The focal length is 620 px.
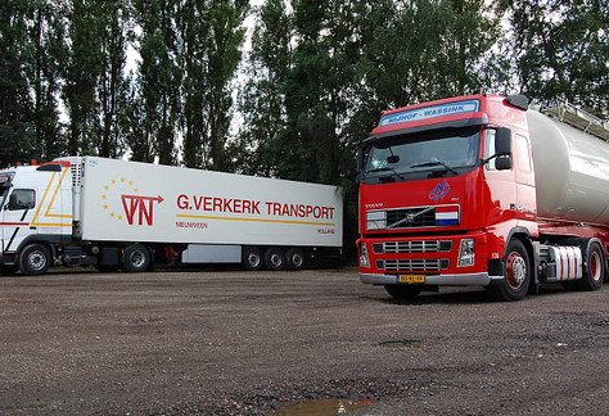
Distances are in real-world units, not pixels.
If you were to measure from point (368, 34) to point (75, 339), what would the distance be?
975 inches

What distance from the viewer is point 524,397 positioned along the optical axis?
13.6 feet

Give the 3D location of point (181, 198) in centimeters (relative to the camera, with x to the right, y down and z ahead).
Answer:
(-429, -34, 2171)

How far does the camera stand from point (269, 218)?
24.6m

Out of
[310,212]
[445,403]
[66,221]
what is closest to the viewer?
[445,403]

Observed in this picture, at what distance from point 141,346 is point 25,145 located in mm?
23084

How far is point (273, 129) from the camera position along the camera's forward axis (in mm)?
36073

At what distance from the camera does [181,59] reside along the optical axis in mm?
31303

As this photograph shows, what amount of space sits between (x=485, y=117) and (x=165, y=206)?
13721 mm

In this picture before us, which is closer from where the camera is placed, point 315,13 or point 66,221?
point 66,221

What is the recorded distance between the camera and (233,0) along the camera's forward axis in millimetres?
32591

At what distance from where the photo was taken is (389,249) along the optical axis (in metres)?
10.6

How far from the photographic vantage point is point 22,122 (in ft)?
91.2

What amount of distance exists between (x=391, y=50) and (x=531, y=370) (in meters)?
22.6

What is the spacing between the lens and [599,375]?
189 inches

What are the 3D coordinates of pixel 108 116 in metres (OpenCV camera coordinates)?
(-9.72, -4.56, 30.73)

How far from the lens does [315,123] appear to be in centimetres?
2763

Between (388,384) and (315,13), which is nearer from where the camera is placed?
(388,384)

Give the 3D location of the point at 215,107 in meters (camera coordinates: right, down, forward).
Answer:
(-4.64, -5.24, 32.11)

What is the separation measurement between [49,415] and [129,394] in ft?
1.90

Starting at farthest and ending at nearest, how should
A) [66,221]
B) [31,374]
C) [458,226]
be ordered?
[66,221], [458,226], [31,374]

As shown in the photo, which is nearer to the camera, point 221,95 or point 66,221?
point 66,221

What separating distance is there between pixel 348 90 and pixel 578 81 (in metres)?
9.93
